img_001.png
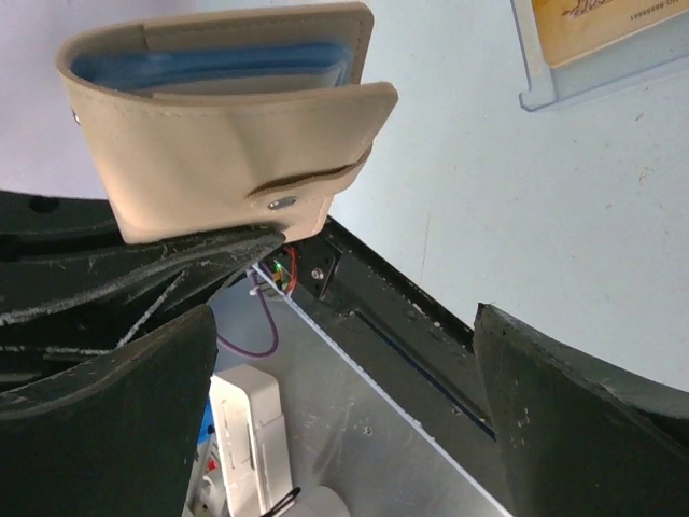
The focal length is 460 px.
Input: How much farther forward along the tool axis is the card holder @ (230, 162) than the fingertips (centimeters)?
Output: ~2.0 cm
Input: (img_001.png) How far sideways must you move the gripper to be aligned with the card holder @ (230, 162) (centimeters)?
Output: left 3.1 cm
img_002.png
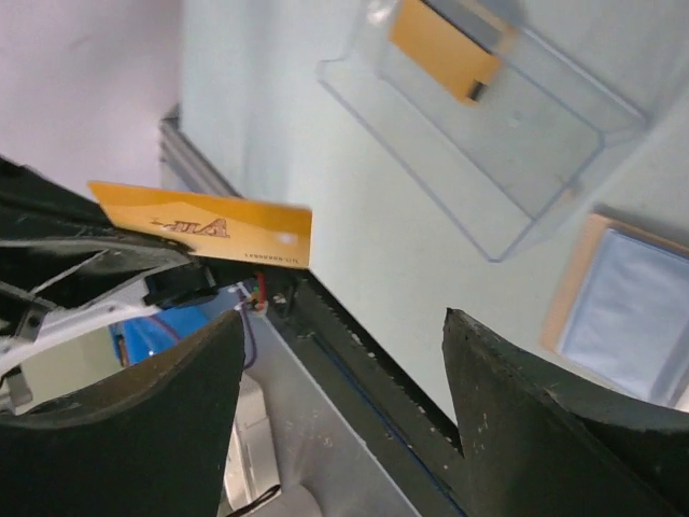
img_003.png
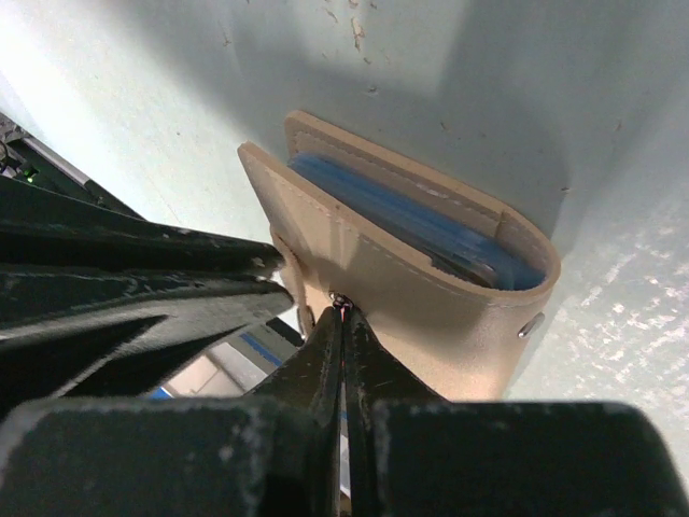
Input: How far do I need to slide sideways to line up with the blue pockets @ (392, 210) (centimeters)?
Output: right 1.1 cm
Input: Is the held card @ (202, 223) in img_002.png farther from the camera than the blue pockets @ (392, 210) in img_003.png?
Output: yep
